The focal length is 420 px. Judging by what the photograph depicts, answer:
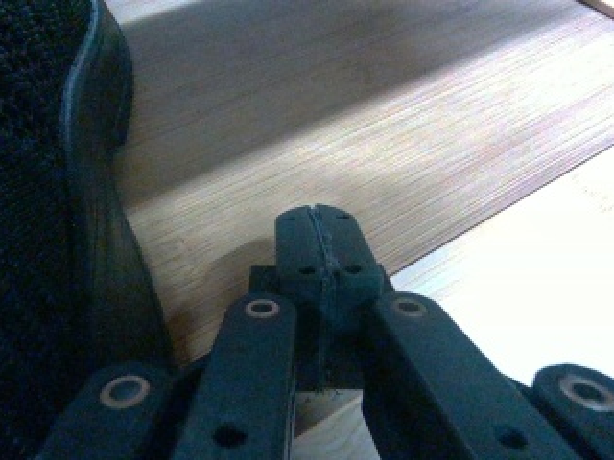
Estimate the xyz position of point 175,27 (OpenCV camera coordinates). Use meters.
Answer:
(-0.057, -0.088, 0.176)

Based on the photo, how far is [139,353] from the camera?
0.08 m

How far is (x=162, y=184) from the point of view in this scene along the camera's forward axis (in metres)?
0.13

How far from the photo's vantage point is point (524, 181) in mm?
136

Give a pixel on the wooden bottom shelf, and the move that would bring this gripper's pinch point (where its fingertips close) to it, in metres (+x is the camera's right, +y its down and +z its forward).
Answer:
(365,125), offset (0.020, -0.044, 0.034)

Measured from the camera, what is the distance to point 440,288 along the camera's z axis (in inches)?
4.46

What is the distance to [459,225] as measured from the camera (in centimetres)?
12.6

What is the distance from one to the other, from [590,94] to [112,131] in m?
0.17

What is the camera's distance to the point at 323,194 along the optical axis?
0.13 metres

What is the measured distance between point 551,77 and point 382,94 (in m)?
0.07

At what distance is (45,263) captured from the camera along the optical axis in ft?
0.23

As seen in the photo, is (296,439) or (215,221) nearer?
(296,439)

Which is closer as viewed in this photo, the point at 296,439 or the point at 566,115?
the point at 296,439

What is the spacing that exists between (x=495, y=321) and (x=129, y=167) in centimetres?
11.9

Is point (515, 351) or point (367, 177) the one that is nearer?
point (515, 351)

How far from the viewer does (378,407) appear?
2.81 inches

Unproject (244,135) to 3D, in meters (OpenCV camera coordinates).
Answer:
(-0.022, -0.033, 0.143)

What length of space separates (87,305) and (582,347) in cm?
11.7
